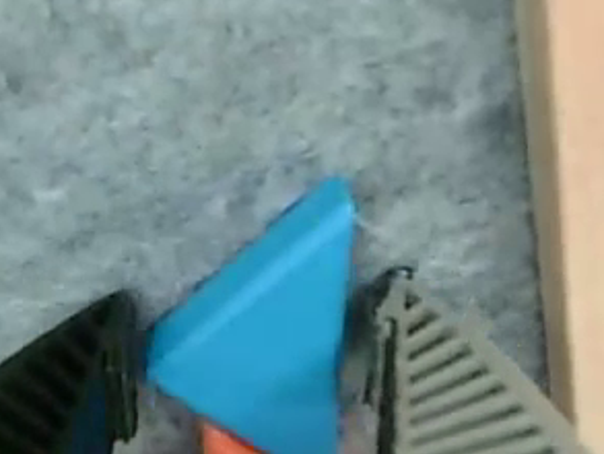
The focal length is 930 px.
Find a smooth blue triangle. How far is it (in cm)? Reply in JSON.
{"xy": [244, 351], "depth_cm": 11.1}
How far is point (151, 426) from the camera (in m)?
0.130
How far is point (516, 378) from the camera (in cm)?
10.0
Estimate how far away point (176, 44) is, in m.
0.099
